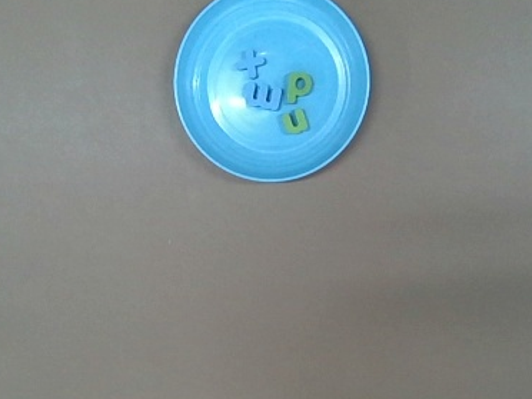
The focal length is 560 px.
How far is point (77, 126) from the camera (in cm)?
60.1
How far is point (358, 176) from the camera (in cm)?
59.5
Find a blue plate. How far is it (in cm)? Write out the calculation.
Pixel: (273, 66)
Endpoints: (175, 81), (369, 81)
Size in the image = 369 - 175 = 194 px
True size ≈ 19.8 cm
Depth = focal length × true size / size in the image = 560 × 19.8 / 194 = 57.2 cm
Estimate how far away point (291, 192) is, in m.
0.600
